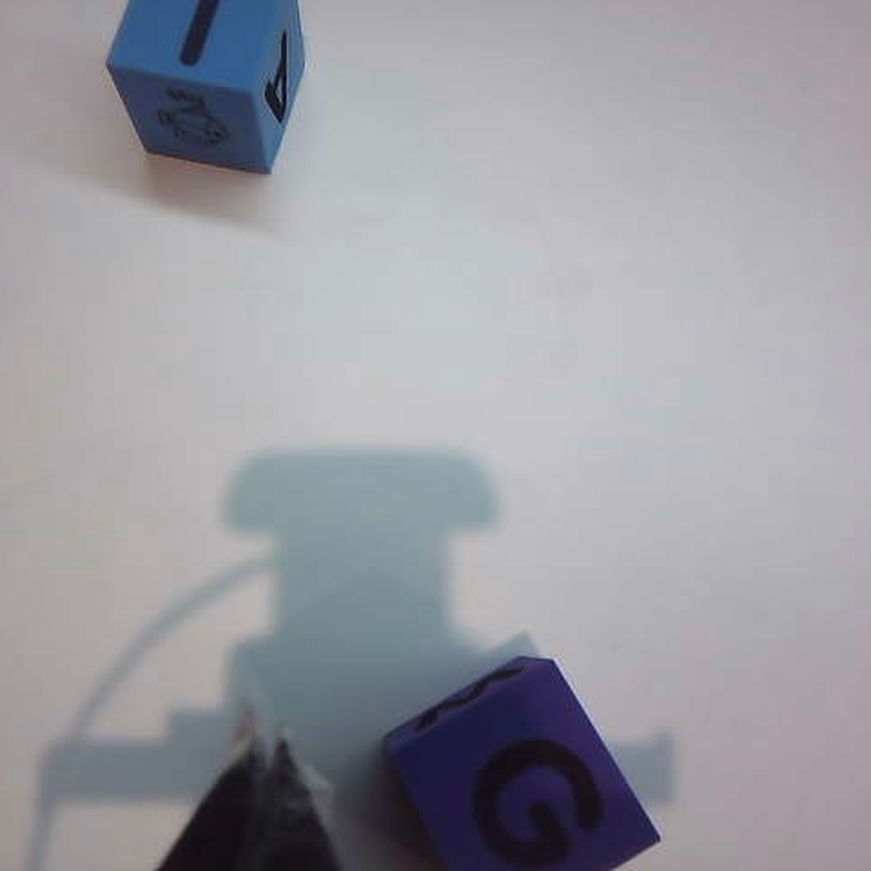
To center the blue block at [205, 71] on the gripper's axis, what sideways and vertical motion is required? [mm] left: 40 mm; up: 41 mm
What's the approach-axis offset to the blue block at [205, 71] from the fingertips? [mm] 227 mm
